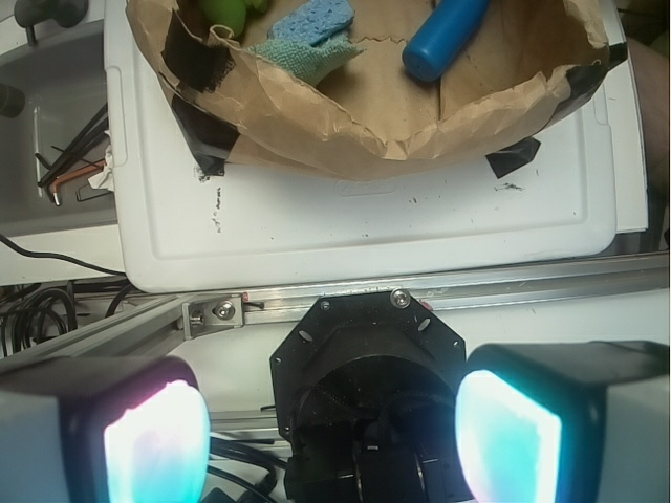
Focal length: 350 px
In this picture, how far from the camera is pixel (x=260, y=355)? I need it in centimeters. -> The depth is 30.7 cm.
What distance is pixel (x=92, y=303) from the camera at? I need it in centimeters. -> 32.3 cm, roughly.
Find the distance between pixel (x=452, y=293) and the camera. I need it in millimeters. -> Close to 287 mm.
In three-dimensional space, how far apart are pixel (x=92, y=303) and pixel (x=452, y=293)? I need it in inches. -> 13.1 in
